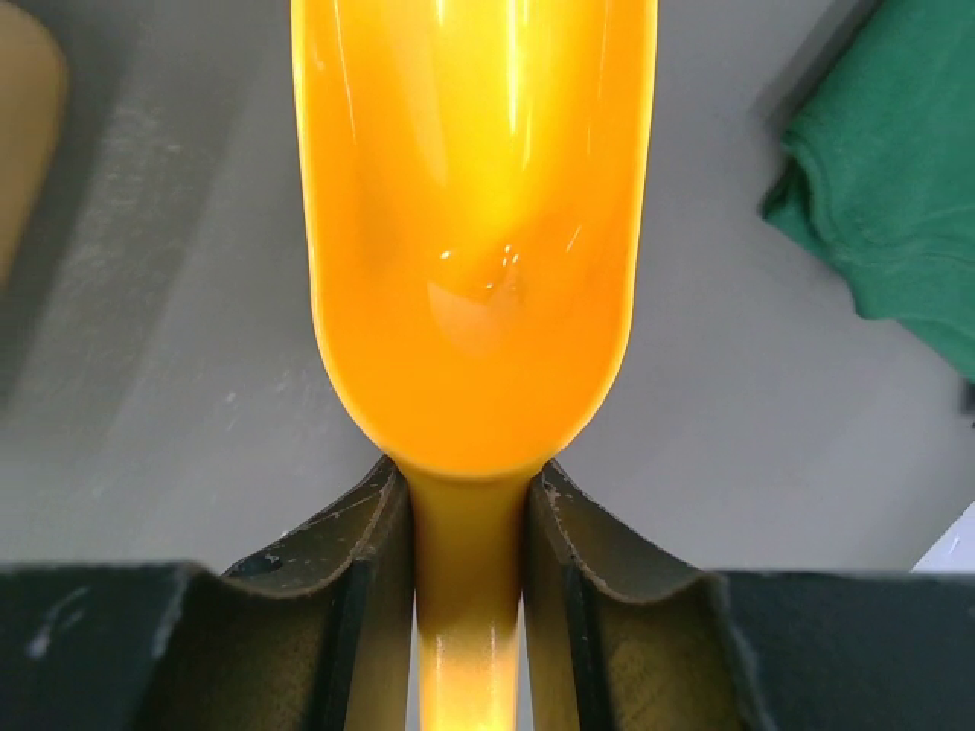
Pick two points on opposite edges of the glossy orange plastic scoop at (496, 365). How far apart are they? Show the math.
Real size ≈ 5.3 cm
Opposite edges: (326, 365), (617, 365)
Size in the image = 617 - 326 = 291 px
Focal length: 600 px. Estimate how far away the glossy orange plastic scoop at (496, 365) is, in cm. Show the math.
Depth = focal length × real size / size in the image = 600 × 5.3 / 291 = 10.9 cm
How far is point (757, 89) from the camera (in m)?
0.177
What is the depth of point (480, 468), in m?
0.110
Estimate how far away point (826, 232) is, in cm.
18.4
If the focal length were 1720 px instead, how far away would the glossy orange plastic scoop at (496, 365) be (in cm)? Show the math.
Depth = focal length × real size / size in the image = 1720 × 5.3 / 291 = 31.3 cm
